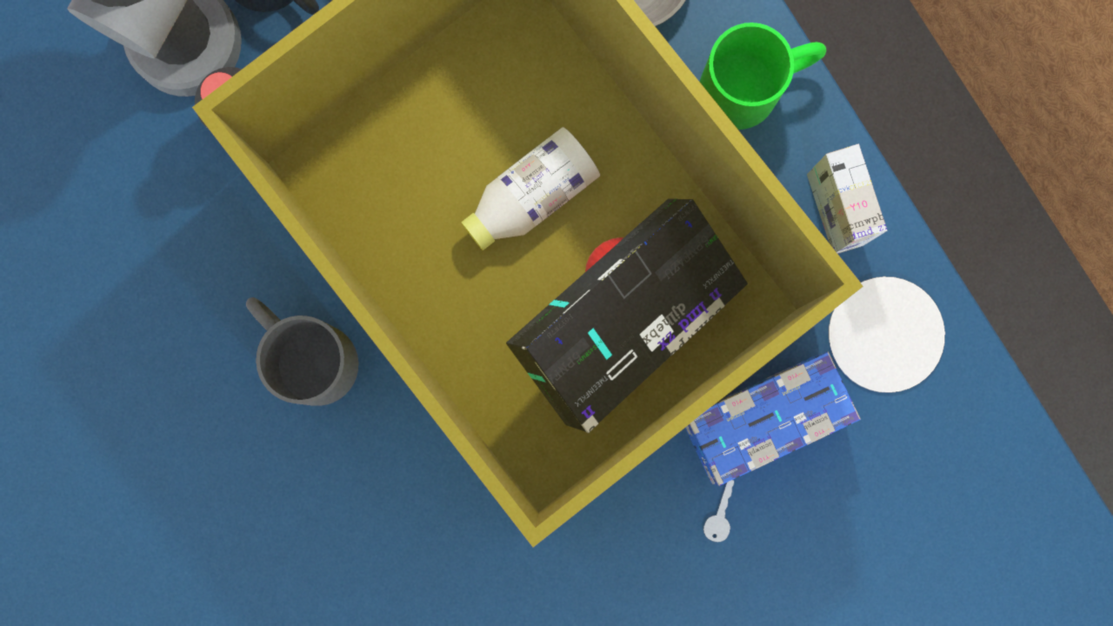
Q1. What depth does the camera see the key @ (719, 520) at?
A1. ~1.28 m

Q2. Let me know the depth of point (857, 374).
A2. ~1.29 m

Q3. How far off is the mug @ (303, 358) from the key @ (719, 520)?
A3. ~0.38 m

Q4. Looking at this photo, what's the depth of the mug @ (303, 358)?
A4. ~1.29 m

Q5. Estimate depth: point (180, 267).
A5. ~1.30 m

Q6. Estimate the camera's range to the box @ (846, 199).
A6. ~1.21 m

